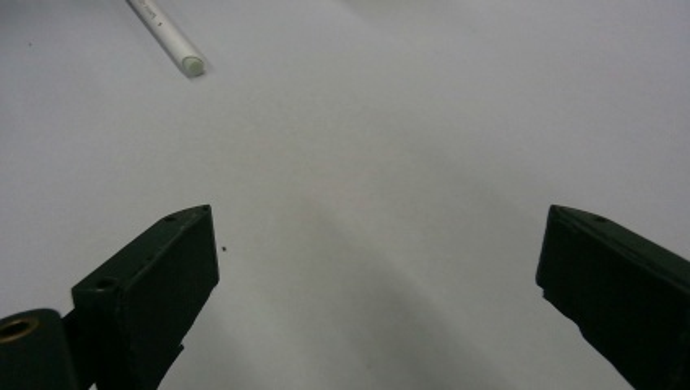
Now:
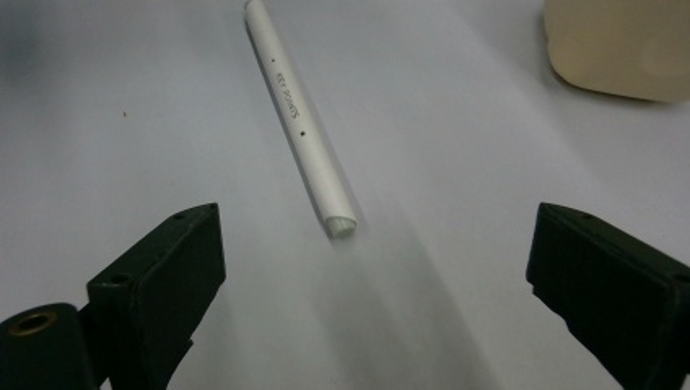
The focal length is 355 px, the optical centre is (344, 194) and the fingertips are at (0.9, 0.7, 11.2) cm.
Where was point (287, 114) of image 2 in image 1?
[149, 19]
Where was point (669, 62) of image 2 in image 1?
out of view
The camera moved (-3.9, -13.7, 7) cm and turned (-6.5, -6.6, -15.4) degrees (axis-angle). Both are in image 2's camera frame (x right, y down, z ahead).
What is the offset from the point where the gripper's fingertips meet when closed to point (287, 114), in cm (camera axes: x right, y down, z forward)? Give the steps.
Same point in image 1: (149, 19)
Lens distortion: small
With the camera's turn undone = (149, 19) rotated by (6.5, 6.6, 15.4) degrees = (246, -66)
Disparity in y = -66 - 114 = -180 px
Pixels from centre = -66 - 194 = -260 px
Depth = (focal length * move down - pixels from centre * move ahead) / disparity = (355 * (-13.7) - (-260) * 7) / (-180) = (-4863.5 - (-1820)) / (-180) = -3043.5 / (-180) = 16.9 cm
Right of the camera = (x - centre x) * depth / focal length = (287 - 344) * 16.9 / 355 = -2.7 cm
Down from the camera = (y - centre y) * depth / focal length = (114 - 194) * 16.9 / 355 = -3.8 cm
Offset = (right, down, depth) - fingertips = (-2.7, -3.8, 16.9) - (0.9, 0.7, 11.2) = (-3.6, -4.5, 5.7) cm
Would closing now pinch that exact spot? no
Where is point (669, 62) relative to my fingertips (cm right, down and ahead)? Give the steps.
Same point in image 1: out of view, so can't triangulate
Depth by eye ≈ 16.3 cm
Right of the camera ≈ 15.1 cm
Down from the camera ≈ -6.1 cm
Offset = (right, down, depth) - fingertips = (15.1, -6.1, 16.3) - (0.9, 0.7, 11.2) = (14.2, -6.8, 5.1) cm
Would closing now pinch that exact spot? no
